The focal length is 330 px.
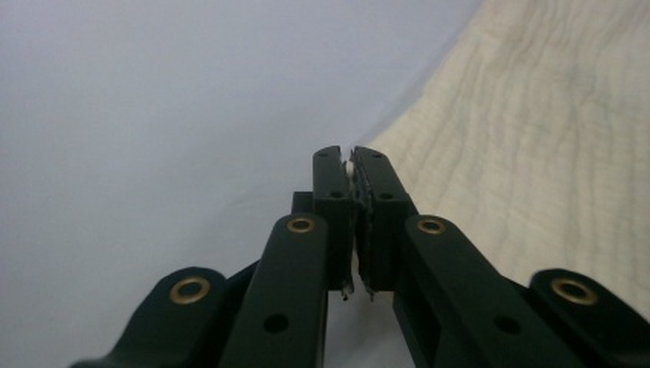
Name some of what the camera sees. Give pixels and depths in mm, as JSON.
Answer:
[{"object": "towel", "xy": [537, 138], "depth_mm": 158}]

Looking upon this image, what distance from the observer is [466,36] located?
0.642ft

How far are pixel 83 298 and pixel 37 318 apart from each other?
0.013 meters

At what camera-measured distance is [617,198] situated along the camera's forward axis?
0.144 meters

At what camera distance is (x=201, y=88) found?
163 mm

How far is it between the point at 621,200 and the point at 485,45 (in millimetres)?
107

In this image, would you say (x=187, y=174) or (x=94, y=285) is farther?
(x=187, y=174)

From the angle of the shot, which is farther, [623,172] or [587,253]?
[623,172]

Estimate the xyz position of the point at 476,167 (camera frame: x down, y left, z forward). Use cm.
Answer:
(-0.7, -6.7, 14.7)

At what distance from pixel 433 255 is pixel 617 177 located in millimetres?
141

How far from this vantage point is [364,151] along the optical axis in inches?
4.29

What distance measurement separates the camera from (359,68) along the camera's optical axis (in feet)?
0.581

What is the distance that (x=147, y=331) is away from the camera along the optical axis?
50 millimetres

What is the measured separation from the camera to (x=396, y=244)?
0.269ft

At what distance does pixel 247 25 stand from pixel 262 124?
3.01 inches

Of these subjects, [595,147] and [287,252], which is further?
[595,147]

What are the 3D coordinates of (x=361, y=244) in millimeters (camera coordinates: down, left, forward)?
(17, -10, 91)

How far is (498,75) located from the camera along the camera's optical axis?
7.09 inches
